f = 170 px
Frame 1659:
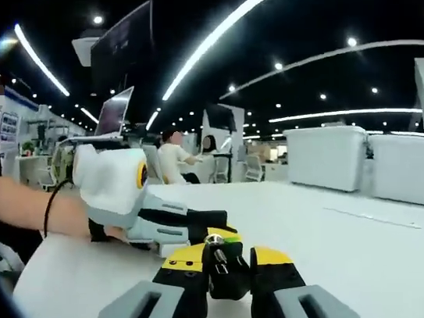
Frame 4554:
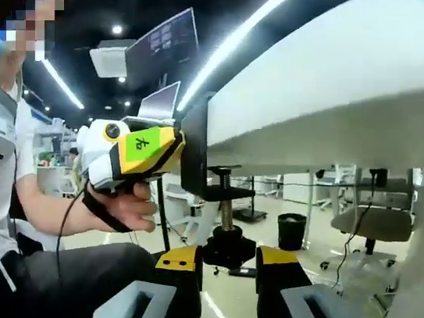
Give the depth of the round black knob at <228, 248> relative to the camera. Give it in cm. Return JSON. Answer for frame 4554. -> {"value_cm": 9}
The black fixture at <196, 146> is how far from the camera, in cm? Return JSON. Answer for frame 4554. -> {"value_cm": 9}
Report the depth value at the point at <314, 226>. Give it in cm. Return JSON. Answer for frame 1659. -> {"value_cm": 24}
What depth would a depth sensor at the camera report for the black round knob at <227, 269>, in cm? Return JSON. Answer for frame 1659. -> {"value_cm": 9}
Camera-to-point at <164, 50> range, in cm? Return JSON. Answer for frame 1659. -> {"value_cm": 250}
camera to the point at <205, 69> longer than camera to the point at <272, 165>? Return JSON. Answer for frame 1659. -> {"value": true}
